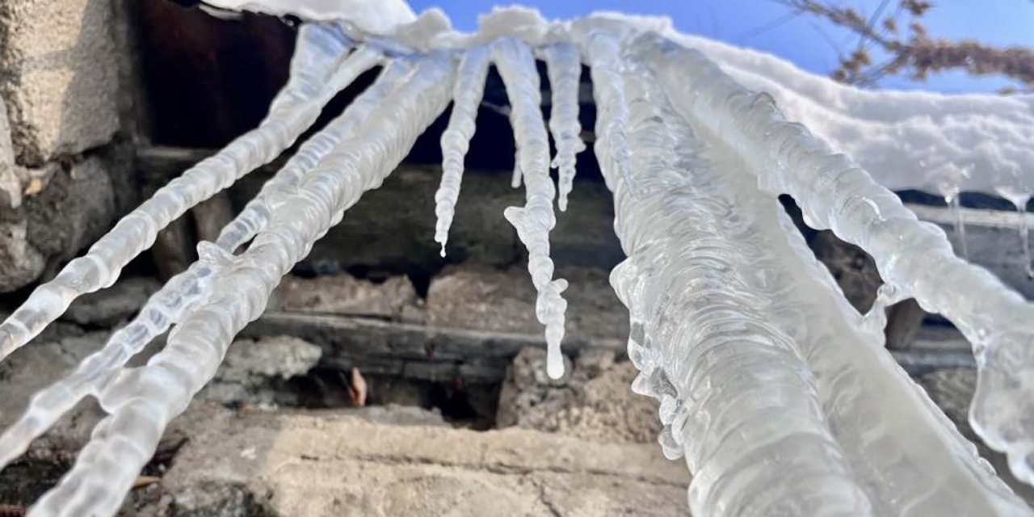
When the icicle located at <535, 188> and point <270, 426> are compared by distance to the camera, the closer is the icicle located at <535, 188>.
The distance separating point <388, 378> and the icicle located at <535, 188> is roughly 0.63 metres.
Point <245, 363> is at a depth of 1.59 metres.
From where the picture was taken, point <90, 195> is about 1.52 metres away.
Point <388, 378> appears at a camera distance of 1.67 metres.
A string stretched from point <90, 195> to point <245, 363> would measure 0.33 metres.
